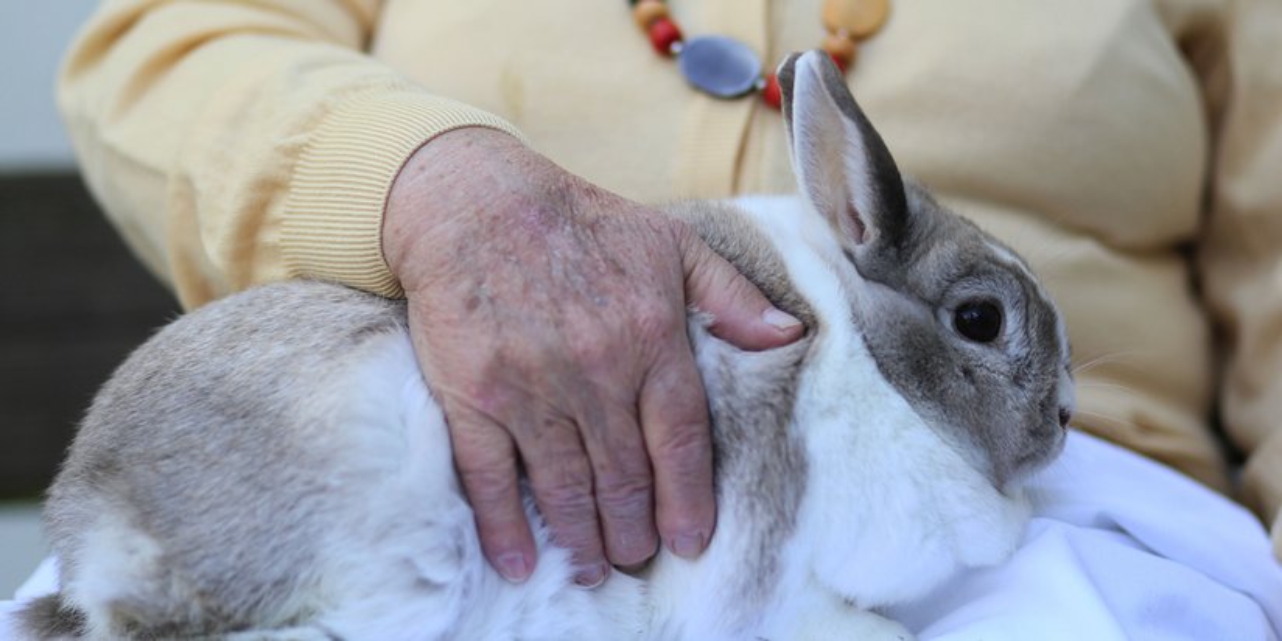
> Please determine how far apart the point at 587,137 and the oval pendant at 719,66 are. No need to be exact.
I get 60 mm.
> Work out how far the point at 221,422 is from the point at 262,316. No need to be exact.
Looks like 45 mm.
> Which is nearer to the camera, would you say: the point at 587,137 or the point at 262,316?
Looks like the point at 262,316.
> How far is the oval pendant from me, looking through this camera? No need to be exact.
Around 760 mm.
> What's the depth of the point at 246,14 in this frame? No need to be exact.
Roughly 797 mm.
